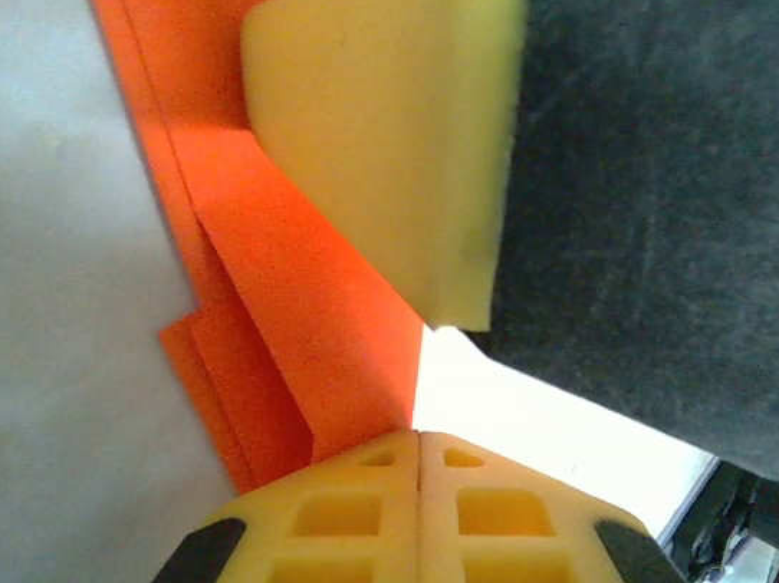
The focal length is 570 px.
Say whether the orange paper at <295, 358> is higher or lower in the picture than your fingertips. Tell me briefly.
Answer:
In the picture, the orange paper at <295, 358> appears higher than the fingertips.
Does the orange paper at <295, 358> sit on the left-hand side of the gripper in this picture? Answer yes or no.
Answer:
Yes
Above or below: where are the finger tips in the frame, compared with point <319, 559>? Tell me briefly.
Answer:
In the frame, the finger tips are above point <319, 559>.
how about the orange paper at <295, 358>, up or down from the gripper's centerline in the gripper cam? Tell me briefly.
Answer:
Up, in its own frame.
